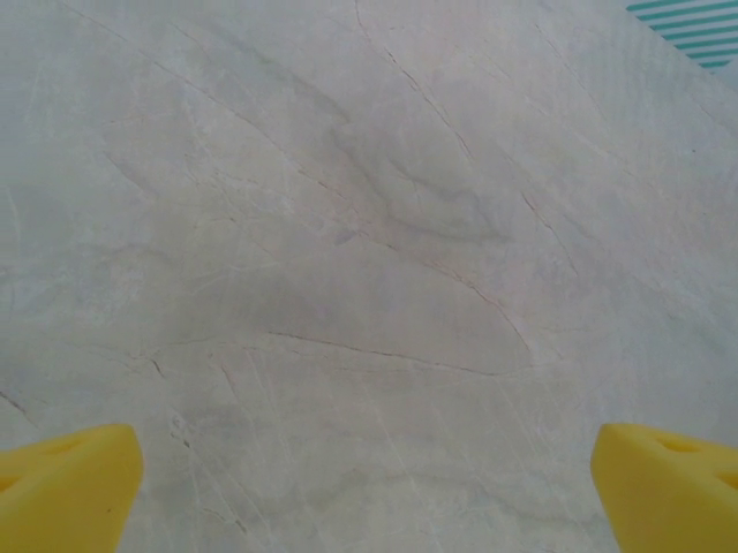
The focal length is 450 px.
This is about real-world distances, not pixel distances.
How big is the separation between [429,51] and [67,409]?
23.5 cm

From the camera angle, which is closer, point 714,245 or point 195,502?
point 195,502

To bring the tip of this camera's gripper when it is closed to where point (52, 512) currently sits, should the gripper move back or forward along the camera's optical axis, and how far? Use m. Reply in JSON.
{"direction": "back", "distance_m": 0.024}

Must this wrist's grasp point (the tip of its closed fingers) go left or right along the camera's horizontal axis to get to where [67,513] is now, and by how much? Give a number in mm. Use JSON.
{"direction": "left", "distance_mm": 48}

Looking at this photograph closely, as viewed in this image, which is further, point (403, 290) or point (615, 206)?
point (615, 206)

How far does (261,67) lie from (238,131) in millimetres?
38

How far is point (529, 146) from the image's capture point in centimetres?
24.8

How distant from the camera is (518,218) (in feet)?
0.750

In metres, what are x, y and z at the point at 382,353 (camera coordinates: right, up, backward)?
(0.008, -0.030, -0.182)

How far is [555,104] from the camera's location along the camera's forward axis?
0.267 metres

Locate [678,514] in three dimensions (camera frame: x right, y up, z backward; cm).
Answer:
(4.9, -3.7, -7.0)

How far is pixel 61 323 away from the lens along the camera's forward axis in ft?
0.490

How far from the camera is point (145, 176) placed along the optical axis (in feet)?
0.571

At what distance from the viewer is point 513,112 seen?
0.253 m

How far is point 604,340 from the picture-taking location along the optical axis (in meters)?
0.222

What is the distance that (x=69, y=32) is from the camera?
183 mm

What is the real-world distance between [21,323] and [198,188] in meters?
0.076

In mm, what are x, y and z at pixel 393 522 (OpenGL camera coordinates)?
(11, -89, -163)

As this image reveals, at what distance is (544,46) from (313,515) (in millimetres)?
291

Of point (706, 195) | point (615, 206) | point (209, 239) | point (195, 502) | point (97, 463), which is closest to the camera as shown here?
point (97, 463)

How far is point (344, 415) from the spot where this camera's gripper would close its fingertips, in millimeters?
79

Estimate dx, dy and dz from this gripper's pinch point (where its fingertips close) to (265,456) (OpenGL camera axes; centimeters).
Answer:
(-3.4, -2.7, -6.4)

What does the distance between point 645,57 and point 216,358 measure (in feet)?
1.139

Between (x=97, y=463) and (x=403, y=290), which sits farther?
(x=403, y=290)

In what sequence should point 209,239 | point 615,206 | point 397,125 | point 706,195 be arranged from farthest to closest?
point 706,195 → point 615,206 → point 397,125 → point 209,239

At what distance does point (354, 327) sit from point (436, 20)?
189mm

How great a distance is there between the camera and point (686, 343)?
23.9cm
